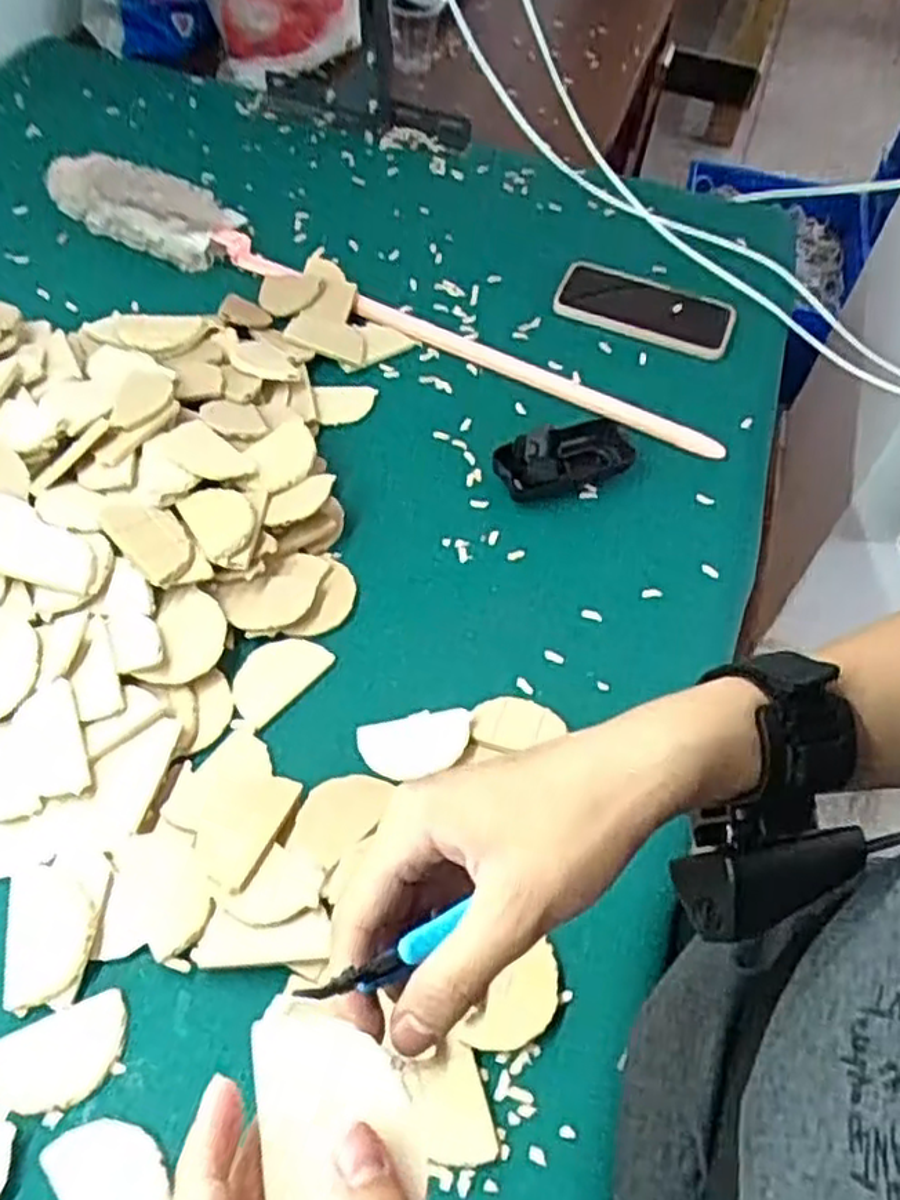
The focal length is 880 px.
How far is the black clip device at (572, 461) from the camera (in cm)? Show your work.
Edge pixels: (496, 476), (634, 447)
Real span ≈ 11.1 cm
Span in the image = √((634 - 496)² + (476 - 447)²) = 141 px
Distance from the camera = focal length · real span / span in the image = 880 · 11.1 / 141 = 69.3 cm
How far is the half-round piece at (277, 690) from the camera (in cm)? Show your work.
Edge pixels: (239, 717), (320, 644)
Real span ≈ 7.1 cm
Span in the image = √((320 - 239)² + (717 - 644)²) = 109 px
Distance from the camera = focal length · real span / span in the image = 880 · 7.1 / 109 = 57.3 cm
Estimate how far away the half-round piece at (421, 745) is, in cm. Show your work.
Edge pixels: (358, 751), (472, 722)
Real span ≈ 7.4 cm
Span in the image = √((472 - 358)² + (751 - 722)²) = 118 px
Distance from the camera = focal length · real span / span in the image = 880 · 7.4 / 118 = 55.2 cm
